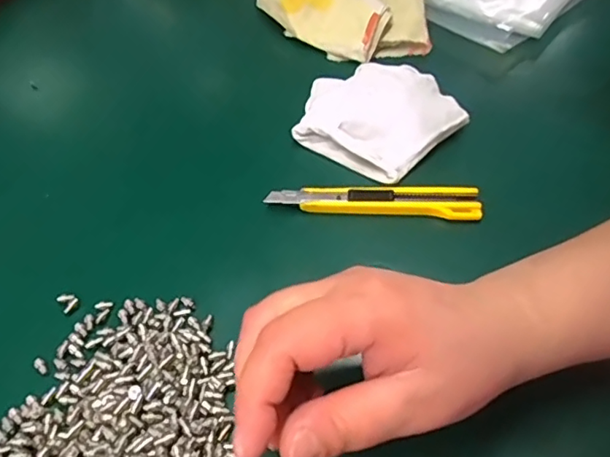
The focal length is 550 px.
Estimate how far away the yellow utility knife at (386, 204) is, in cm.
35.9
